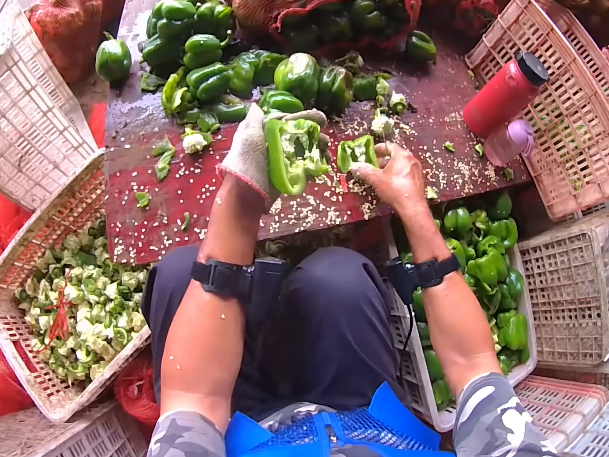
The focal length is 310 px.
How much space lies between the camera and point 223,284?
31.8 cm

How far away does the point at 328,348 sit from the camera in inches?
14.11

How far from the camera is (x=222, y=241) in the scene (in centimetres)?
32.6

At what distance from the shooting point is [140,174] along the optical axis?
1.524 feet

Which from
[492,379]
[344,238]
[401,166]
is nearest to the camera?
[492,379]

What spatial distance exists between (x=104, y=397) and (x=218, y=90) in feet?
2.314

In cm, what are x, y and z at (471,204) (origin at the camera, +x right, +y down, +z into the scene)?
(38.0, -5.0, 62.6)

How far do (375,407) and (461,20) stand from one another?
0.894 metres

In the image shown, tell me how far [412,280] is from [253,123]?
30.0 cm

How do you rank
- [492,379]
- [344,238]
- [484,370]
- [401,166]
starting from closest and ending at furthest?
[492,379]
[484,370]
[401,166]
[344,238]

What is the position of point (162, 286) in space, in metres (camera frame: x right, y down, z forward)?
(-0.179, 0.075, 0.356)

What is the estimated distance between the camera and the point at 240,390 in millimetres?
418

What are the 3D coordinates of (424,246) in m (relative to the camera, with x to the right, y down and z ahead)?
(0.161, 0.026, 0.391)

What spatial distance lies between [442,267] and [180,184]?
41.8cm

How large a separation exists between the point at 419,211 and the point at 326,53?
0.393 meters

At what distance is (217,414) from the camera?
0.950 feet

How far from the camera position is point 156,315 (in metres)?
0.359

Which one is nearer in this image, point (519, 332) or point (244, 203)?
point (244, 203)

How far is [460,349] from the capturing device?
346 mm

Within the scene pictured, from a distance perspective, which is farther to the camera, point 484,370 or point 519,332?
point 519,332

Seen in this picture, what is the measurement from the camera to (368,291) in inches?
14.87

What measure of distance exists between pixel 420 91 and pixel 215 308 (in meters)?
0.591

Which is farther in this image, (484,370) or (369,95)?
(369,95)
